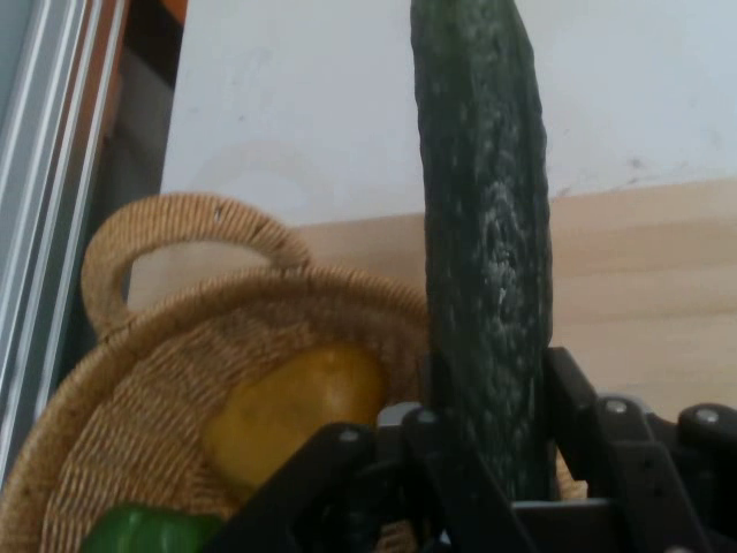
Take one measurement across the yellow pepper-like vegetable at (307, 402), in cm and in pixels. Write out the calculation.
Physical size ~ 9.4 cm
Edge pixels: (209, 461), (377, 362)
Size in pixels = sqrt((377 - 209)**2 + (461 - 362)**2) = 195 px
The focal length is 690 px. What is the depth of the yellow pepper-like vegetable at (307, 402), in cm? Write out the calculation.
Depth = focal length * physical size / size in pixels = 690 * 9.4 / 195 = 33.3 cm
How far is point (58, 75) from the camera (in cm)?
52.9
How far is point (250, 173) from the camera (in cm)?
42.9
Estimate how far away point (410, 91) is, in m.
0.417
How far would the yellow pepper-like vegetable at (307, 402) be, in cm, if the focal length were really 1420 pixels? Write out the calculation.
Depth = focal length * physical size / size in pixels = 1420 * 9.4 / 195 = 68.5 cm
